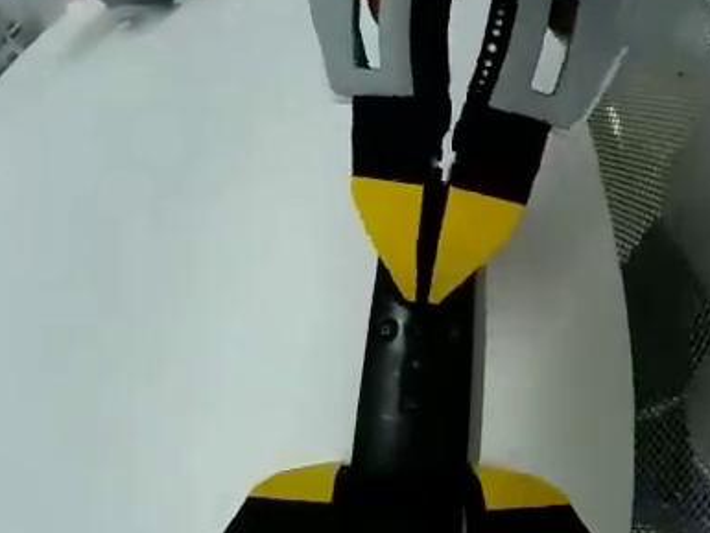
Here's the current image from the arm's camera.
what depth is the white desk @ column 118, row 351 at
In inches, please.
About 6.6 inches

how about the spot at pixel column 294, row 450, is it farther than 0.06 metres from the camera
Yes

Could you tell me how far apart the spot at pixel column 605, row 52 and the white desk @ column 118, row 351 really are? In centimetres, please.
About 22.4 centimetres

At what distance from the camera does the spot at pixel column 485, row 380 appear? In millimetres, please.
About 138 millimetres

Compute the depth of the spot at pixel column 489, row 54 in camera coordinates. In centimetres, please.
About 8.5 centimetres

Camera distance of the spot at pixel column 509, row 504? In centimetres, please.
About 7.2 centimetres

